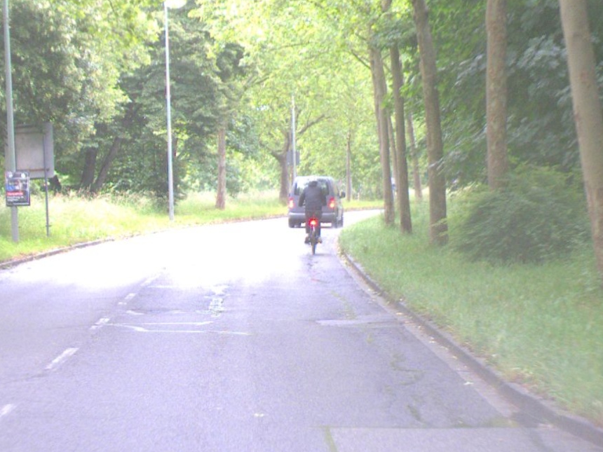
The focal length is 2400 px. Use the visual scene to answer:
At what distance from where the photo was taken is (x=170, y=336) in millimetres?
25419

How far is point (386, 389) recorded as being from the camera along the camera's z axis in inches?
732

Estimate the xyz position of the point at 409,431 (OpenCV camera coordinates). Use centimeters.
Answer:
(70, 133, 1569)

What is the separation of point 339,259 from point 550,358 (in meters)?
35.4

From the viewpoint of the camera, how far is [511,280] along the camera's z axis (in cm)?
2865

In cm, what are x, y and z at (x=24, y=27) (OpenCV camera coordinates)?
(-757, -537, 6545)

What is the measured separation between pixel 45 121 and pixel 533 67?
31487 millimetres

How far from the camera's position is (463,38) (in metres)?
46.0

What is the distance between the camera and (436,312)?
27.4 meters

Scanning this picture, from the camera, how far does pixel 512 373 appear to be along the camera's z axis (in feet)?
62.4

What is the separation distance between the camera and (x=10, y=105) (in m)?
64.7

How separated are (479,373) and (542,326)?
1352 millimetres

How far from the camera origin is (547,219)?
106ft

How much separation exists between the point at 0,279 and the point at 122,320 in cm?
1739

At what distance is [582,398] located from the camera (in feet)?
49.5

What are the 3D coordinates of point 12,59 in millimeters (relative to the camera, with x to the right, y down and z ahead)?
(-7666, -4395, 63747)
